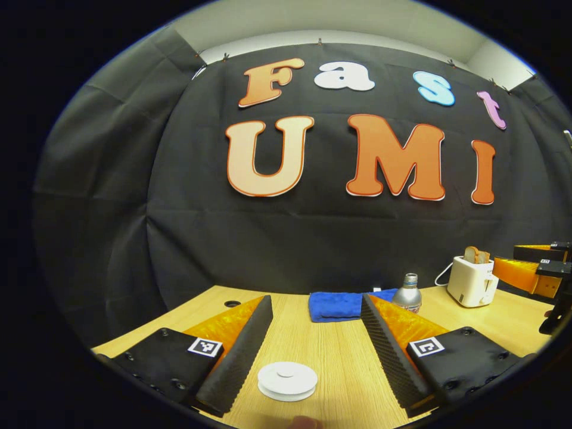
pixel of the wooden table: x=313, y=351
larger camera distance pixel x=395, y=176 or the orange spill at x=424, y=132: Not found
